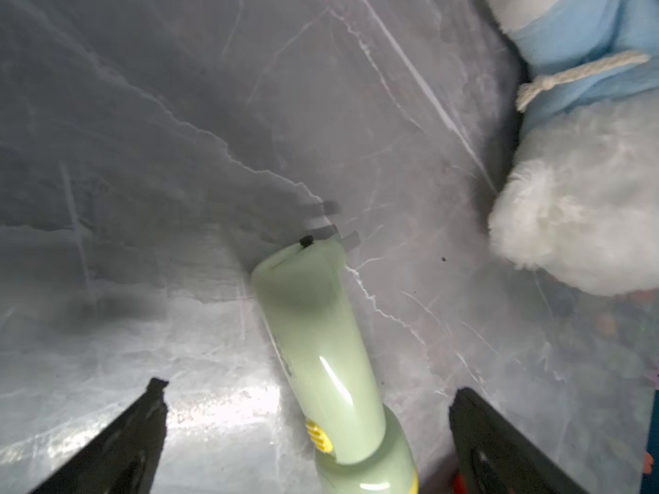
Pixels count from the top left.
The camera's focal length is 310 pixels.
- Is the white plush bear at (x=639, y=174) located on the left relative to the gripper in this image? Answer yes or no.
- no
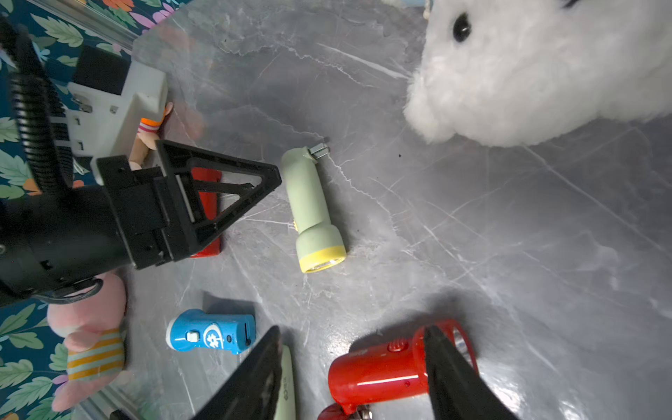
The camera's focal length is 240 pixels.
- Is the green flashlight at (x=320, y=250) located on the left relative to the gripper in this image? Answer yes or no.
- yes
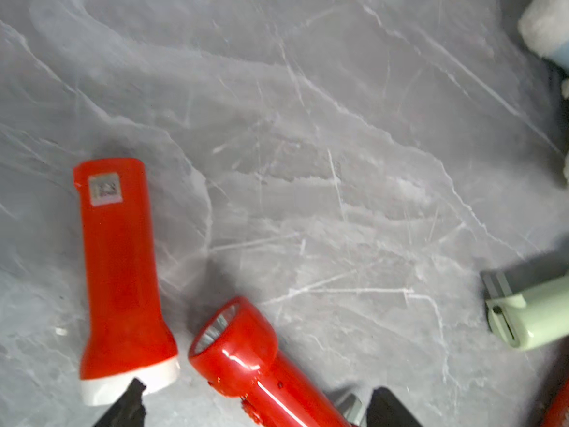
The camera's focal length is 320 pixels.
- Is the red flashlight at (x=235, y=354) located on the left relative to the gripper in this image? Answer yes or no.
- yes
